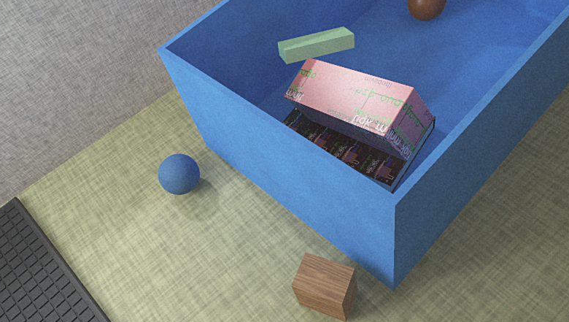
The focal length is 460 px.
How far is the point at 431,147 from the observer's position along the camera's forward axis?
2.334 feet

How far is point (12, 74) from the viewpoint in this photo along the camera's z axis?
0.876 meters

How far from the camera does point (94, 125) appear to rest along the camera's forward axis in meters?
1.056

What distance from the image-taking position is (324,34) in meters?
0.712

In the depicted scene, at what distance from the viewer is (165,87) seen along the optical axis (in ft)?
3.695

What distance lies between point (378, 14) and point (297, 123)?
33.3 cm

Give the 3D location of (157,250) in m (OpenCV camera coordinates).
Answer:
(-0.196, 0.137, 0.696)

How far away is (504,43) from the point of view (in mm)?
813

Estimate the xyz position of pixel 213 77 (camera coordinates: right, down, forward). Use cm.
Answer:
(-11.3, -13.2, 72.1)

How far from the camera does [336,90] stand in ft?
2.098

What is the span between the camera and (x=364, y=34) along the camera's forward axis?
0.895 m

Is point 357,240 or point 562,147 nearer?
point 357,240

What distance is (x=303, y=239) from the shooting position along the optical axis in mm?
662

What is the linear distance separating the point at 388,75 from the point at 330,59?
0.118 meters

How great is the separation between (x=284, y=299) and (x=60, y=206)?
0.438m

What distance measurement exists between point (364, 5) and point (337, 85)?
354 mm

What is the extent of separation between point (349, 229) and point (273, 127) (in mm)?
159

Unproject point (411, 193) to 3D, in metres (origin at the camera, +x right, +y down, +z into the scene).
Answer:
(0.121, 0.031, 0.437)

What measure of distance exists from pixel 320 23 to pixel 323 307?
51.8cm
